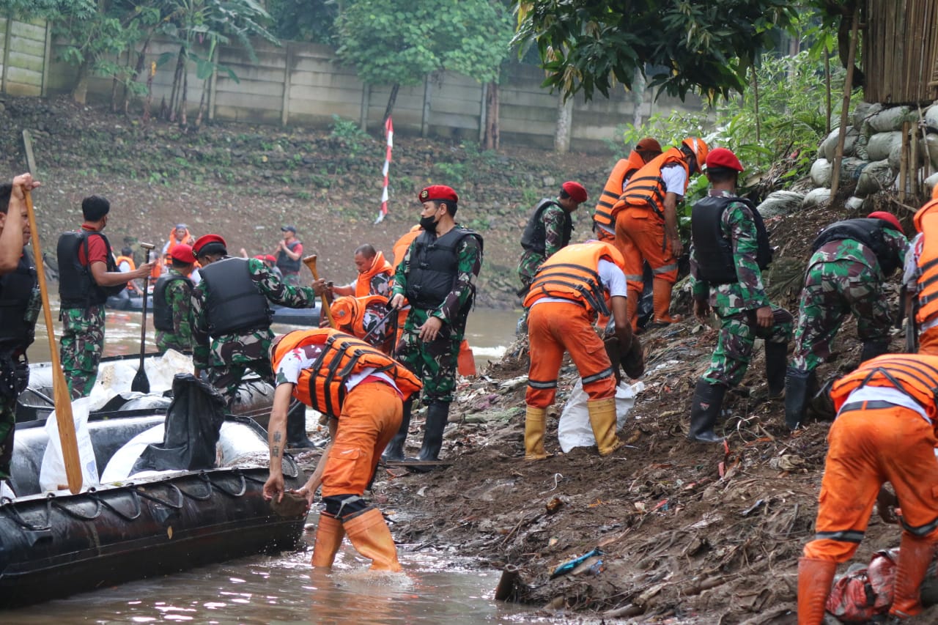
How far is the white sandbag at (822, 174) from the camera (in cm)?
2039.1
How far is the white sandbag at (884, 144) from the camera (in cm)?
1884.4
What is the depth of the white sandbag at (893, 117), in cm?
1876.6
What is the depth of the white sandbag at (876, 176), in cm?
1879.7
